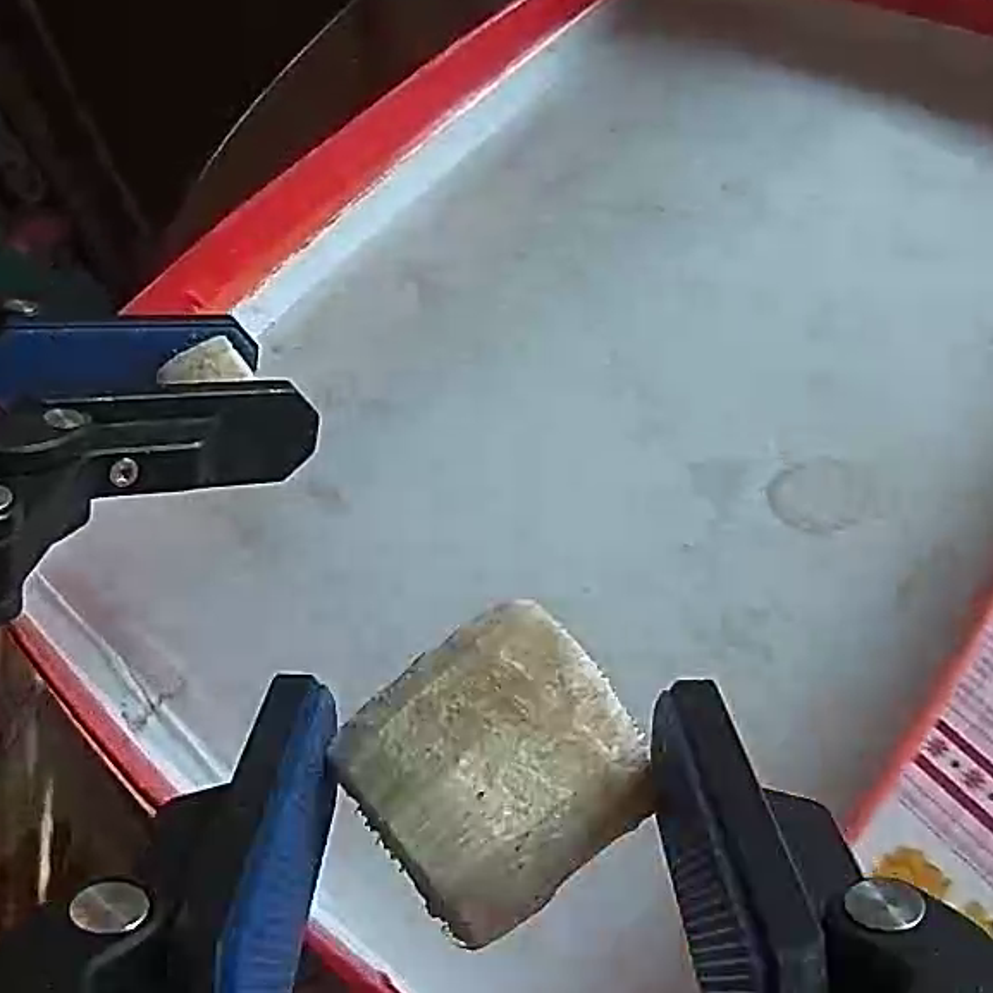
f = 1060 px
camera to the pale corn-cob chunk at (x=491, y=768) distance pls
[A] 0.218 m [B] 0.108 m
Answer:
B
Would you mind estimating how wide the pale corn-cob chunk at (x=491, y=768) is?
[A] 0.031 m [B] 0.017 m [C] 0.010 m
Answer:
A
